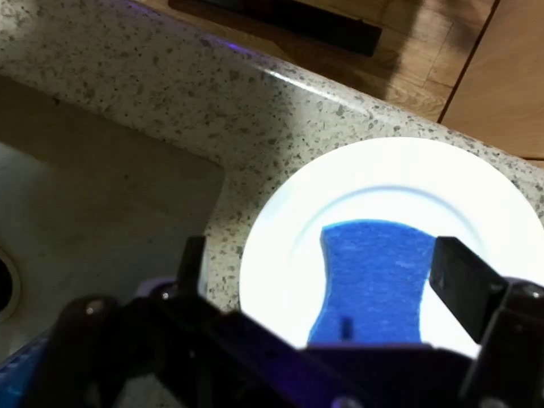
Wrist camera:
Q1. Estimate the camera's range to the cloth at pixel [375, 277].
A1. 12.2in.

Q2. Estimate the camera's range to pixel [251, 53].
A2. 12.3in.

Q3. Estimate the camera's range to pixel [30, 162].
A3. 18.8in.

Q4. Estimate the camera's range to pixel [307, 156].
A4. 12.4in.

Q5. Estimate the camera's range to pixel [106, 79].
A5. 12.3in.

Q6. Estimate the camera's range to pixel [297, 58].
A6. 44.2in.

